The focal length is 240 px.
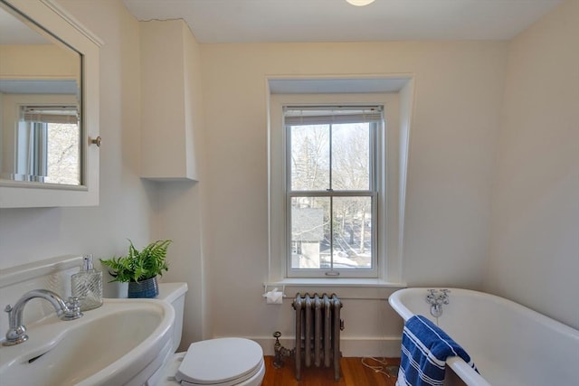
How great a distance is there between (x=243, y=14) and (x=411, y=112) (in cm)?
123

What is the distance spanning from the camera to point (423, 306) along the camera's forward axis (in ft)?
5.40

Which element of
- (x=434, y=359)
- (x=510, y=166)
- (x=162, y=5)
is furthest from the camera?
(x=510, y=166)

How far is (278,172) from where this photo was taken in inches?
74.1

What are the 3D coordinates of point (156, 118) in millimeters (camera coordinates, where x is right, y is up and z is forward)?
(-785, 437, 1403)

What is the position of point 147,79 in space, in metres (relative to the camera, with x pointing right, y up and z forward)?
(-0.83, 0.67, 1.40)

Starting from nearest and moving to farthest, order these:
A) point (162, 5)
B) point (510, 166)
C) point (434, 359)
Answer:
1. point (434, 359)
2. point (162, 5)
3. point (510, 166)

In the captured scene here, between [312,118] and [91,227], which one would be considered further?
[312,118]

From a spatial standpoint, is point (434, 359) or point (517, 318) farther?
point (517, 318)

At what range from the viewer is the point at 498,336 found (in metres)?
1.49

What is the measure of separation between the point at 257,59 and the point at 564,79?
1.76 m

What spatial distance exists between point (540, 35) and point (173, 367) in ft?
8.92

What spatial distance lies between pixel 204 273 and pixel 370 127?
1668 mm

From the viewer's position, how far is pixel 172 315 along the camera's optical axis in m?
0.88

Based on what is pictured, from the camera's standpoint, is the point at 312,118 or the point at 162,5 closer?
the point at 162,5

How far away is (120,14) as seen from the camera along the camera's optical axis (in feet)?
4.18

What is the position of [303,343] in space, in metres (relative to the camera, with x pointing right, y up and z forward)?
(0.10, -1.07, 1.69)

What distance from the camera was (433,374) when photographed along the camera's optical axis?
3.32ft

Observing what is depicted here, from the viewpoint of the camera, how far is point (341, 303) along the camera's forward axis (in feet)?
5.51

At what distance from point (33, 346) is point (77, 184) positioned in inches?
20.8

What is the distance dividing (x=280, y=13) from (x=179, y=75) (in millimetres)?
684

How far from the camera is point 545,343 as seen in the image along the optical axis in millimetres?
1253

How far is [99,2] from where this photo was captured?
1129 mm
